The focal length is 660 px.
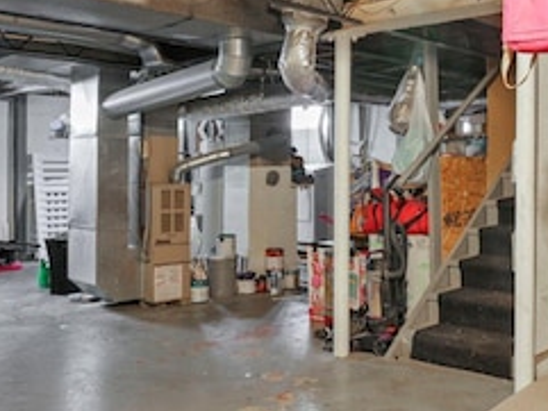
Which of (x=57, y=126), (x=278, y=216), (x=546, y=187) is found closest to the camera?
(x=546, y=187)

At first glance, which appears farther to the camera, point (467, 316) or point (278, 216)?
point (278, 216)

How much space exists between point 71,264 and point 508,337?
5.04 metres

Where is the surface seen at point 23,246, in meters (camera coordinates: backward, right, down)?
(-11.44, -3.75, 0.62)

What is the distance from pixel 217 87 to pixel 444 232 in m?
2.29

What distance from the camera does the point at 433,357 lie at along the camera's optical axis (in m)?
4.64

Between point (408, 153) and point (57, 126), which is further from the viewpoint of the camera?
point (57, 126)

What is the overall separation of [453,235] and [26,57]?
472 cm

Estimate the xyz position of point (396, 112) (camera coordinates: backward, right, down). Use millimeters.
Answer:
(-5487, 1053, -788)

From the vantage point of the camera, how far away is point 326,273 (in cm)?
587

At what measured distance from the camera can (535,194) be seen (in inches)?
146

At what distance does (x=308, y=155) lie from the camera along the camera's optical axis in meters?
13.3

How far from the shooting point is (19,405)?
4.35 m

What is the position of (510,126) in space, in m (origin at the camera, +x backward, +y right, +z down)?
(-5.62, 2.12, -0.71)

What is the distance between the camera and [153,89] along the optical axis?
6.50 meters

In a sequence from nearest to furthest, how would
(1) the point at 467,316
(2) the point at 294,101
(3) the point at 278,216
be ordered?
(1) the point at 467,316 < (2) the point at 294,101 < (3) the point at 278,216

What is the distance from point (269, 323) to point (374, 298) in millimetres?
1169

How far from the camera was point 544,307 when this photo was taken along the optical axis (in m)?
3.84

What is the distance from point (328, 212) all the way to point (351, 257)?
6.38 meters

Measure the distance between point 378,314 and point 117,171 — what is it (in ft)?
11.5

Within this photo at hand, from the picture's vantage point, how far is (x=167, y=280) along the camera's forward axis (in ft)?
24.4

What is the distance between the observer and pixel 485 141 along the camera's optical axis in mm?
6206
